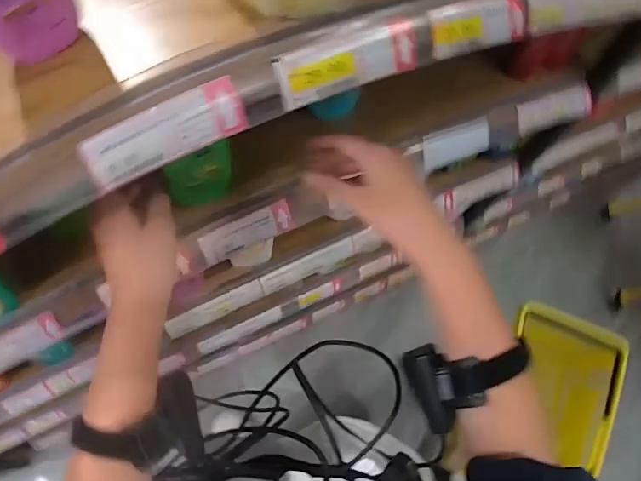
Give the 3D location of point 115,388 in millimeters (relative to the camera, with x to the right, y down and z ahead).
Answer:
(-143, 103, 336)

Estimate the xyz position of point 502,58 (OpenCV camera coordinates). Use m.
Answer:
(0.235, -0.230, 0.599)

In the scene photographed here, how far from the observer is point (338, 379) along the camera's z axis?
1338 mm

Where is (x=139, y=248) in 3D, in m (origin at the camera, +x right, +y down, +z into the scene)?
(-0.127, 0.004, 0.356)

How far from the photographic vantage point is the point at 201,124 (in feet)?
0.979

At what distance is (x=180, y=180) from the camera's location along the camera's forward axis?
44.1 cm

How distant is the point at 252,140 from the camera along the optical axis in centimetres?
48.2

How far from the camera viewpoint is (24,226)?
0.905 feet

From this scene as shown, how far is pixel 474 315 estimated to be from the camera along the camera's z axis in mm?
367

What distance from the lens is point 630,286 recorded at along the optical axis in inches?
60.60

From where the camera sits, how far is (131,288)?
1.158ft

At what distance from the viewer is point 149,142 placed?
289mm
